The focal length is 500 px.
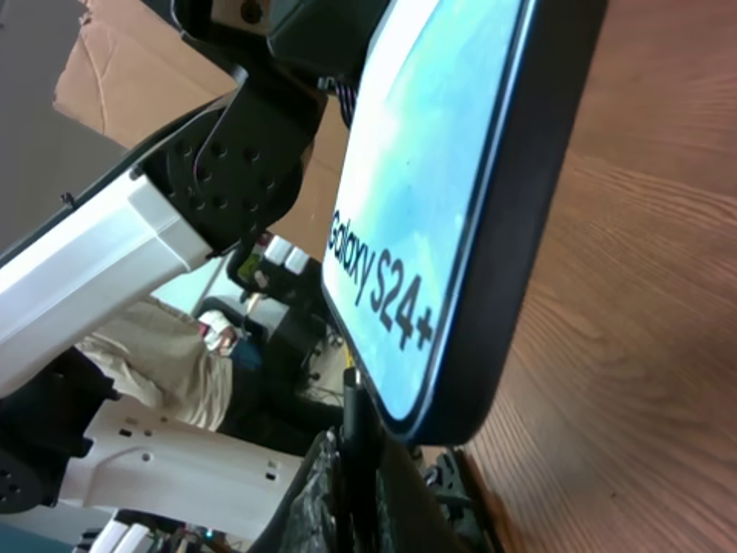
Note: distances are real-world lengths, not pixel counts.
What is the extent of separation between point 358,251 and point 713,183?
49.0cm

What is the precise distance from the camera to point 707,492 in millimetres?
327

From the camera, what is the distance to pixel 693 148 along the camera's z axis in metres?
0.49

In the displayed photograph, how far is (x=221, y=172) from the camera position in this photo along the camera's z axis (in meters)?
0.23

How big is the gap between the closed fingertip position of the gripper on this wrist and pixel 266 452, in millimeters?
306

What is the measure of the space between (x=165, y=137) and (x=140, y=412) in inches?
8.07

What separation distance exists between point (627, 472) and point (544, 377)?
144mm

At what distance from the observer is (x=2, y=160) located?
347.4 centimetres

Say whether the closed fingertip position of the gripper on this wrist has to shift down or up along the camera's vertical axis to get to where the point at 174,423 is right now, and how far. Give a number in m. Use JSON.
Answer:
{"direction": "down", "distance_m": 0.071}

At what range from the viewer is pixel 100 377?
0.35 m

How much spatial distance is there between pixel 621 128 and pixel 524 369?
331 millimetres

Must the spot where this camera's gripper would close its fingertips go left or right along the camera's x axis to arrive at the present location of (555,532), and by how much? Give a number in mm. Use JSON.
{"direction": "right", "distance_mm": 156}

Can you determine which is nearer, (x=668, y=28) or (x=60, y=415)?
(x=60, y=415)

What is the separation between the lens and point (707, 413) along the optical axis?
35.3 cm

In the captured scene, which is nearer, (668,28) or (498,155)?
(498,155)

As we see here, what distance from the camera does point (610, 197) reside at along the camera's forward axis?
1.867 ft

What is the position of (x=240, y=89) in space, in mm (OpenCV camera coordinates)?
(-54, -79, 210)

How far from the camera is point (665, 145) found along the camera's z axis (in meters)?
0.53

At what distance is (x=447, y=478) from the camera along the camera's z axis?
0.54 m

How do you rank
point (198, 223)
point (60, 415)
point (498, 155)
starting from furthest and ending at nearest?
1. point (60, 415)
2. point (198, 223)
3. point (498, 155)

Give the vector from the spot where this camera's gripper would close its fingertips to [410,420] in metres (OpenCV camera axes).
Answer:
(0.004, -0.019, -0.043)

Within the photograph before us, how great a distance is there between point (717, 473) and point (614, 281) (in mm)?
213

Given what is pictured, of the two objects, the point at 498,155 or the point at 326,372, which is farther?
the point at 326,372

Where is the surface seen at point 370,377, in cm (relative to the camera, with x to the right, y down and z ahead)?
(0.0, 1.3, 6.6)

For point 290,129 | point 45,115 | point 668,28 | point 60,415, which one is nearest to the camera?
point 290,129

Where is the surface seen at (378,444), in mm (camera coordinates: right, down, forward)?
(2, 27, 81)

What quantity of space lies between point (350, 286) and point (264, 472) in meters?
0.32
